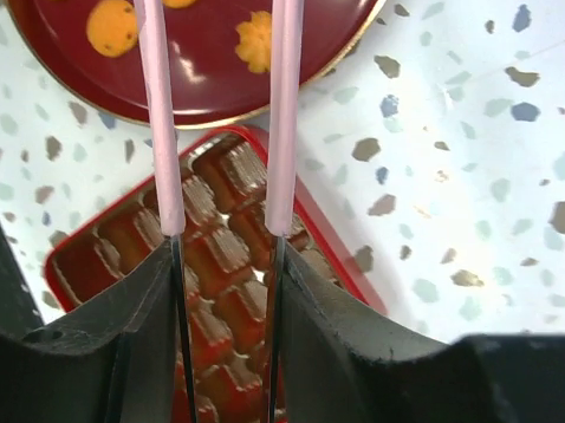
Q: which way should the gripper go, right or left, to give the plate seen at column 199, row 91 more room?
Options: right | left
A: right
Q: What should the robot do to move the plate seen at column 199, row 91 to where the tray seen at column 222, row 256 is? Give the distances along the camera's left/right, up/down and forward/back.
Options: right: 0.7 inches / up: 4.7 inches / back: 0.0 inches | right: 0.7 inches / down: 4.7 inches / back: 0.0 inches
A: right: 0.7 inches / down: 4.7 inches / back: 0.0 inches
